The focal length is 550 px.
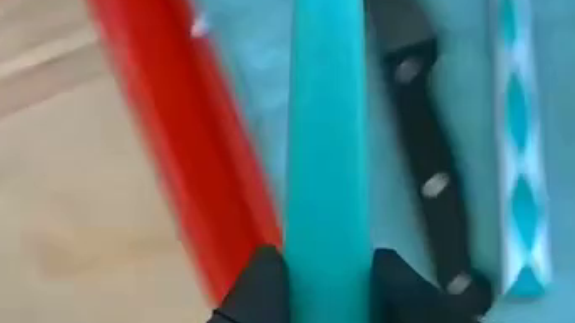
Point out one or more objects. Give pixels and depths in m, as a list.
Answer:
- teal-handled spoon [325, 96]: 0.090 m
- knife [414, 130]: 0.191 m
- napkin [559, 130]: 0.184 m

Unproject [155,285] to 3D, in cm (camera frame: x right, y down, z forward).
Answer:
(-5.9, 5.5, 24.2)

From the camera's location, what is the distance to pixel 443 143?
0.631ft

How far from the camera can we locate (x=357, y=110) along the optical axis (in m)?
0.09

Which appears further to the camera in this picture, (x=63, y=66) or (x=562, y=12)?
(x=63, y=66)

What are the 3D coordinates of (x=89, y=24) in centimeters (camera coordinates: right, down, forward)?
(-7.3, -5.0, 20.3)

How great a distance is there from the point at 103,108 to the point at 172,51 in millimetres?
42

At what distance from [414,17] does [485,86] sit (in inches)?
1.33

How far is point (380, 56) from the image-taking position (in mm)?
185

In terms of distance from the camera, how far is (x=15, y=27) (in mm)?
207

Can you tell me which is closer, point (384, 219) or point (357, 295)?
point (357, 295)

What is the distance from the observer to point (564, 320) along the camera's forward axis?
0.21 m

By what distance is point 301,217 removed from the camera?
93 mm

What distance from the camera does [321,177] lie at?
0.09m

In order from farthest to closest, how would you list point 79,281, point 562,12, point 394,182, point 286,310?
point 79,281 > point 394,182 > point 562,12 > point 286,310

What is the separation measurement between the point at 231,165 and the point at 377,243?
0.209ft

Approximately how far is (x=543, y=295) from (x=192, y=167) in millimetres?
144

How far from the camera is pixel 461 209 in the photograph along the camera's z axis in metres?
0.20
